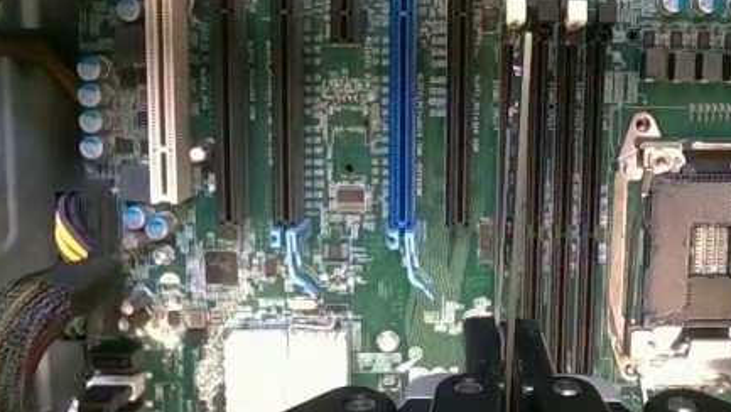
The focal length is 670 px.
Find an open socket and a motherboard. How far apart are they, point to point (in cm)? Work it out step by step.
Open socket: at (721, 233), depth ≈ 24.9 cm
Motherboard: at (336, 63), depth ≈ 24.0 cm
Difference across the image ≈ 15.6 cm
Depth difference = 24.9 - 24.0 = 0.9 cm
Total distance = √(difference across the image² + depth difference²) = √(15.6² + 0.9²) = 15.6 cm
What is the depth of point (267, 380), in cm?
24.6
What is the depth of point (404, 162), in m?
0.237
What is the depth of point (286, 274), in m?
0.247
